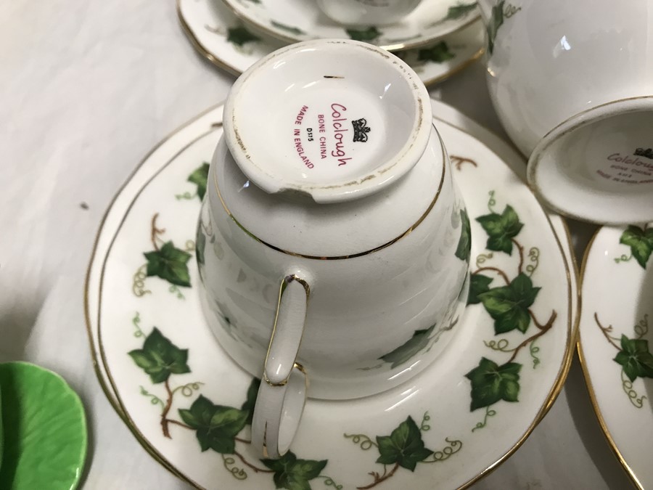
Going by actual dimensions, which is the bigger object here, the upside-down teacup at pixel (331,229) or the cup handle at pixel (282,374)?
the upside-down teacup
How wide do my fingers need to spread to hold the upside-down teacup at pixel (331,229)?
~6.8 centimeters
will need to grip the cup handle at pixel (282,374), how wide is it
~1.1 centimeters
